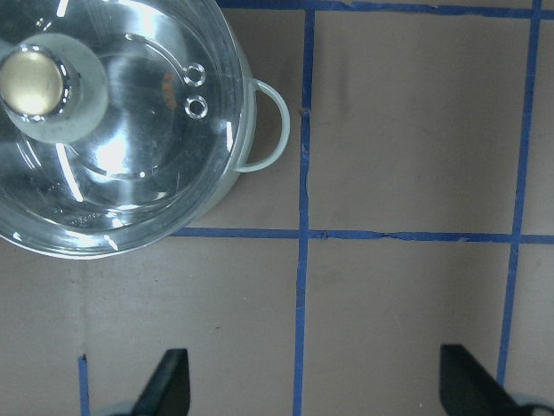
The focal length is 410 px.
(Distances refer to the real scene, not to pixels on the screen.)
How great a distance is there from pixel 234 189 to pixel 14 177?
0.200 meters

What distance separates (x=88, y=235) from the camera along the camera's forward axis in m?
0.330

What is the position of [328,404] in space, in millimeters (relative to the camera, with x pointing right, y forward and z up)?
(61, 483, -231)

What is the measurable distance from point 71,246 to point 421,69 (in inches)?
14.73

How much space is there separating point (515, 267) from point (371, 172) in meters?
0.199

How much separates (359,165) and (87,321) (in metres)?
0.349

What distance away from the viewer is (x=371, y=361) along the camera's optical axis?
476mm

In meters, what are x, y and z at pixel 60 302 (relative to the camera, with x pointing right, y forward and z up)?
(-0.241, 0.462, -0.106)

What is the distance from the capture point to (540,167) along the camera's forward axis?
444mm

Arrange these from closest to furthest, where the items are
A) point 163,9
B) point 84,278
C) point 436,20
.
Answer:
point 163,9 < point 436,20 < point 84,278

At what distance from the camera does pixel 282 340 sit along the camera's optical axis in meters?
0.471

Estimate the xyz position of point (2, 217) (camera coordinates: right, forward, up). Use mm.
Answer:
(-213, 320, -7)

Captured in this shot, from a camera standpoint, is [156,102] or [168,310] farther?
[168,310]

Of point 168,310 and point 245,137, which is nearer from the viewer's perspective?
point 245,137

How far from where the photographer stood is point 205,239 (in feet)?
1.488

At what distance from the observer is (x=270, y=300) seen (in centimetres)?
46.4

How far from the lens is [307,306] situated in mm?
465

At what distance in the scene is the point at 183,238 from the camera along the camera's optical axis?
45.3cm

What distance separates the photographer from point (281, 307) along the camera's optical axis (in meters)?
0.465

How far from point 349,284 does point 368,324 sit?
2.09 inches

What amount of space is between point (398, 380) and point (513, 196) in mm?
247

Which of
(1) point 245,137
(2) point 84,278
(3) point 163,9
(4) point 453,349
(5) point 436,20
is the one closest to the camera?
(4) point 453,349

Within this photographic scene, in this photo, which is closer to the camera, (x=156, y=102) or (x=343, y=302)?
(x=156, y=102)
